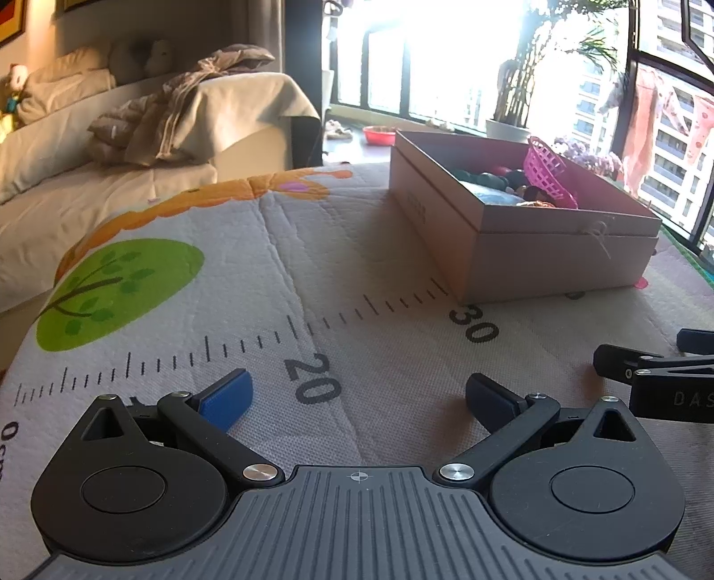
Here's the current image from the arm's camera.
Question: Depth of the surface at column 634, row 315 from the viewer?
1) 10.2 centimetres 2) 19.1 centimetres 3) 5.5 centimetres 4) 2.9 centimetres
Answer: 2

Question: Who's farther from the camera here, the sofa near column 138, row 187 or the surface at column 636, row 228?
1) the surface at column 636, row 228 2) the sofa near column 138, row 187
Answer: 2

Question: Check if the surface at column 98, row 393 is closer to camera than the surface at column 350, row 203.
1) No 2) Yes
Answer: 2

Question: Where along the depth axis is the surface at column 603, row 210, counting from the camera?
1) 25.2 centimetres 2) 116.8 centimetres 3) 54.2 centimetres 4) 11.7 centimetres
Answer: 1

Question: The surface at column 545, row 55 — depth?
1) 65.5 centimetres 2) 135.5 centimetres
Answer: 2

Question: Could you estimate how far the surface at column 589, row 391 is from the camera?
1) 14.4 centimetres 2) 56.4 centimetres 3) 28.5 centimetres 4) 111.6 centimetres
Answer: 1

